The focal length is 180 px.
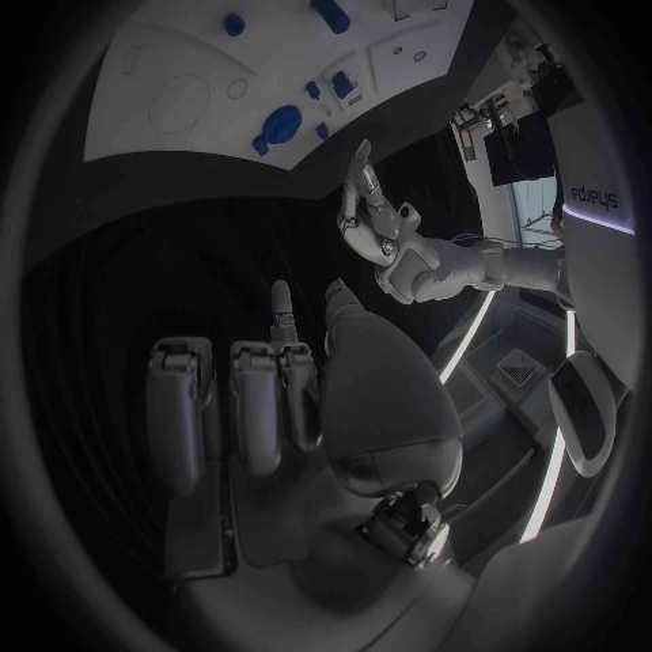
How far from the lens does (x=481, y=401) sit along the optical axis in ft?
5.675

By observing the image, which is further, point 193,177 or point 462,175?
point 462,175

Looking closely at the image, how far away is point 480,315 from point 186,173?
286.3cm

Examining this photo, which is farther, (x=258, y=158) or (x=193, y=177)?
(x=258, y=158)

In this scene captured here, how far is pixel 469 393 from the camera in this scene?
6.674 ft

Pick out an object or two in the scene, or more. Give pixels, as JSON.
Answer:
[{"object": "board", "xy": [177, 95]}]

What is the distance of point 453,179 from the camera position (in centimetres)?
111.9

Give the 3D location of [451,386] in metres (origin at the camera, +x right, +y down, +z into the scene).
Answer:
(1.953, 0.735, 2.285)

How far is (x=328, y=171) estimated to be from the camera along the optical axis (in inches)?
19.92

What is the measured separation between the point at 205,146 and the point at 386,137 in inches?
19.99

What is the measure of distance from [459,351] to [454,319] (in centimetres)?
66.9

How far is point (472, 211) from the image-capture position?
1213mm

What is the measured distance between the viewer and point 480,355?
7.659 ft

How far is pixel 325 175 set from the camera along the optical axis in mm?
527

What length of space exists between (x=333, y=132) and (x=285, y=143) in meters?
0.112

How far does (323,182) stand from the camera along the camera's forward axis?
58.2cm

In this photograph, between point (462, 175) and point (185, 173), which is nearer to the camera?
point (185, 173)

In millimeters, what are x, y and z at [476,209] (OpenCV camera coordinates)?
(1446, -872, 1217)
